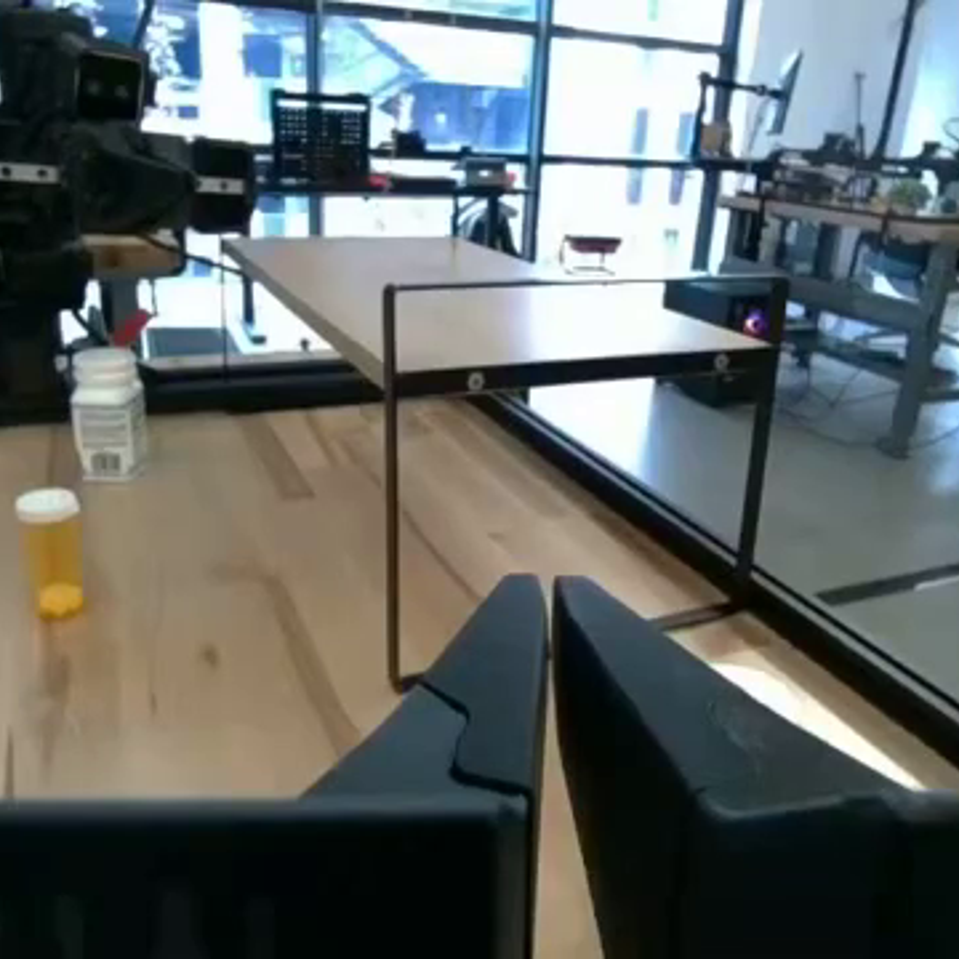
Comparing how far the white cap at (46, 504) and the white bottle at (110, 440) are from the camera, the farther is the white bottle.
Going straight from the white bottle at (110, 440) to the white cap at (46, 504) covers 174 mm.
